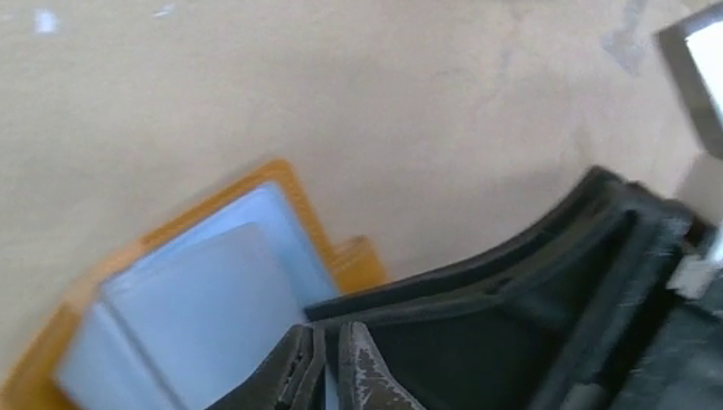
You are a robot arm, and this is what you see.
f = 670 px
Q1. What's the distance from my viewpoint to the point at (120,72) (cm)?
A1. 21.6 cm.

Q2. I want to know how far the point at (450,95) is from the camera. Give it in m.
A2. 0.285 m.

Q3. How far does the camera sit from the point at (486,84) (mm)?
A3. 295 mm.

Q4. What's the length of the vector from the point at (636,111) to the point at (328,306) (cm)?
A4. 21.5 cm.

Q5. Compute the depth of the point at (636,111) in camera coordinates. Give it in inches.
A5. 13.7 in.

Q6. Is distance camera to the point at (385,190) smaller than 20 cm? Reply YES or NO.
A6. NO.

